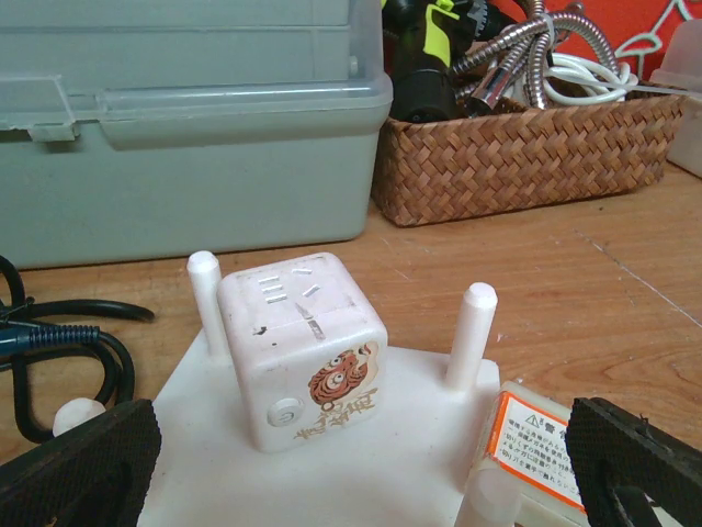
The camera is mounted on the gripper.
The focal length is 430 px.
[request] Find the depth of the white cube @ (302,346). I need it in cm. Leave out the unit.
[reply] 14.8
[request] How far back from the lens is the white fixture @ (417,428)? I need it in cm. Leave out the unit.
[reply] 18.6
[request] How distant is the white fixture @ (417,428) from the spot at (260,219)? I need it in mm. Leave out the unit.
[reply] 177
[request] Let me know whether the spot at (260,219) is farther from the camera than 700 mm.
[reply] No.
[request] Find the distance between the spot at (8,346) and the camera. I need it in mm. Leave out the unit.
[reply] 202
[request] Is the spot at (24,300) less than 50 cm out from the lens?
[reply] Yes.
